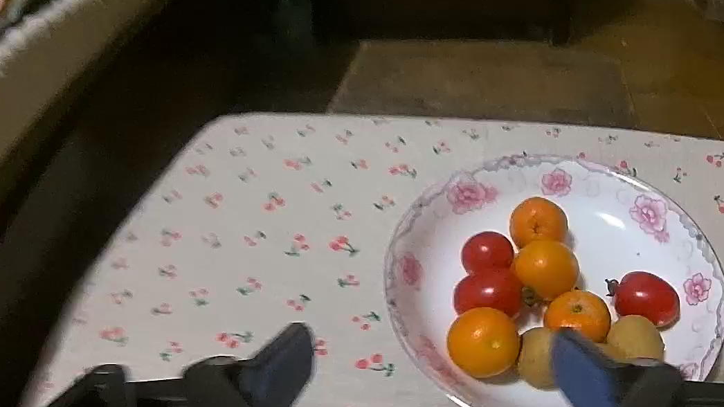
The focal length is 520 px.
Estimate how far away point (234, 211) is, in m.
0.346
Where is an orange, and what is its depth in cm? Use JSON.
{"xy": [481, 341], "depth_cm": 23.1}
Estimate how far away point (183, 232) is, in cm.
33.1
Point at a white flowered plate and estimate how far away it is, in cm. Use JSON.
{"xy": [623, 225], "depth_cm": 31.3}
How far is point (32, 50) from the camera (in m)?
0.275
